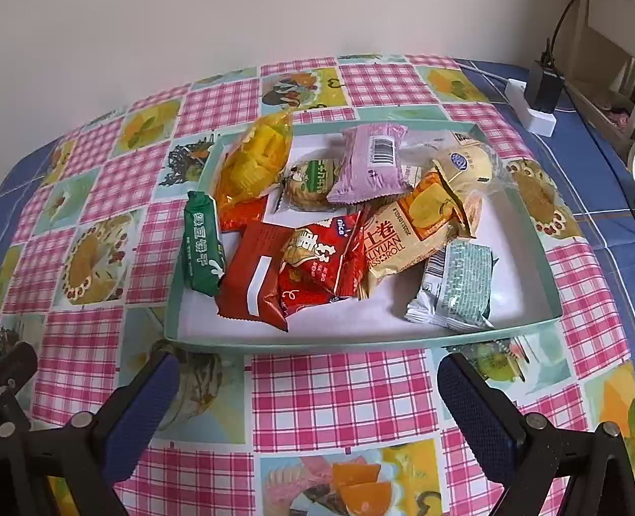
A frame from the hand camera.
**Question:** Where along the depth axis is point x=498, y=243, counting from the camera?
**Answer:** 24.3 cm.

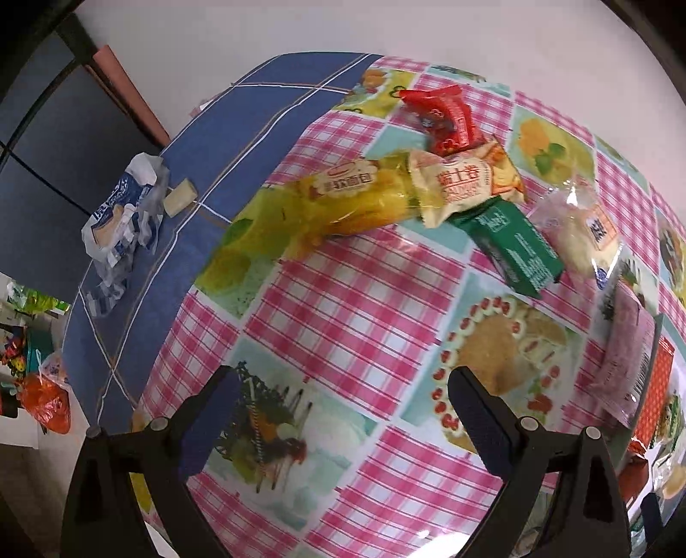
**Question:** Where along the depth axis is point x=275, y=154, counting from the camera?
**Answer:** 24.2 cm.

